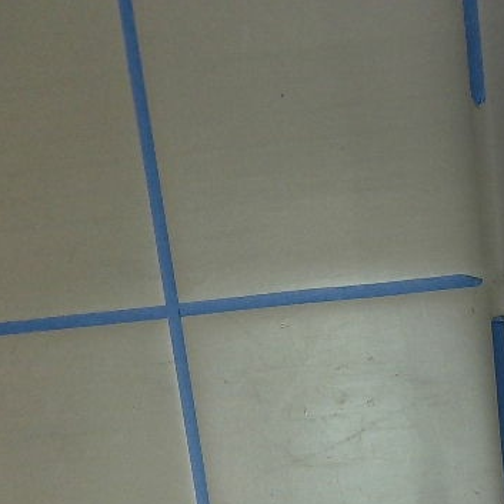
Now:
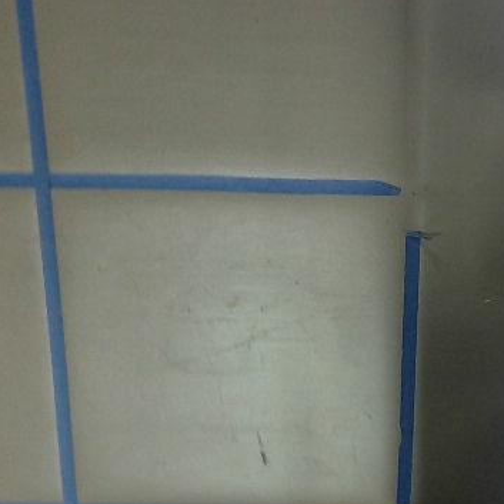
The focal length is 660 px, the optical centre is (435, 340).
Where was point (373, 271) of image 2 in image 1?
[465, 357]
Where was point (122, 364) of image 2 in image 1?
[250, 465]
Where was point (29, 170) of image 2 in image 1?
[162, 303]
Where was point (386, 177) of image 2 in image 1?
[467, 270]
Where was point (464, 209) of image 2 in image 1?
out of view
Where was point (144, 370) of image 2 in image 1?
[270, 468]
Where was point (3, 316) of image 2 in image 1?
[148, 432]
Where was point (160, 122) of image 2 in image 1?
[268, 249]
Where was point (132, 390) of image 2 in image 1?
[260, 487]
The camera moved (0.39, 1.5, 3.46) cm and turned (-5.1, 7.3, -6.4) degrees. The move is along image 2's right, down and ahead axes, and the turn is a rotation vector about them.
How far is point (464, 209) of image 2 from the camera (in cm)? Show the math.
Match in image 1: out of view, so can't triangulate
Estimated depth ≈ 44.4 cm
